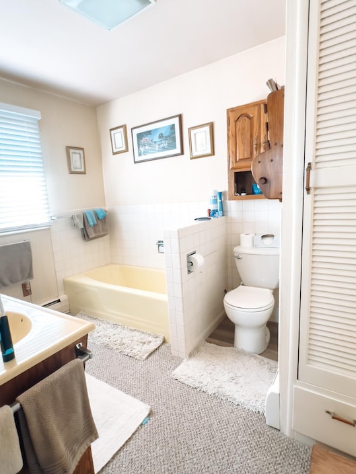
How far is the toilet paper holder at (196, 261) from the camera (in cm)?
200.0
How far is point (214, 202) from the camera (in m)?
2.54
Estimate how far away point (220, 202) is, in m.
2.54
